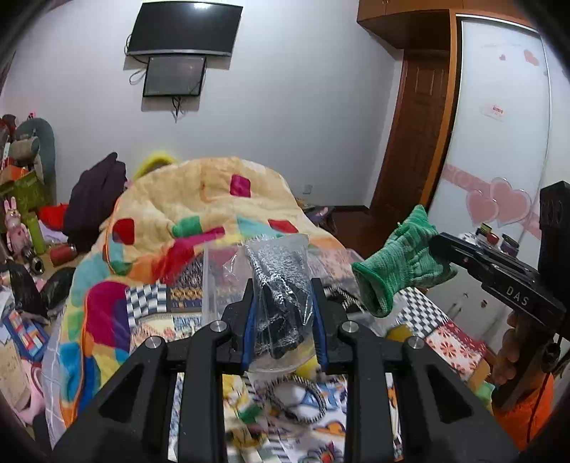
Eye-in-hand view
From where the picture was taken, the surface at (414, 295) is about 16.0in away.
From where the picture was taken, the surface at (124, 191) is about 26.8in away.
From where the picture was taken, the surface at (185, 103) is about 46.9in away.
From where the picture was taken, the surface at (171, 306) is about 10.5in away.
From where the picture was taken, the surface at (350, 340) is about 2.8in away.
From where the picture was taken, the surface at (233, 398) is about 6.2in away.
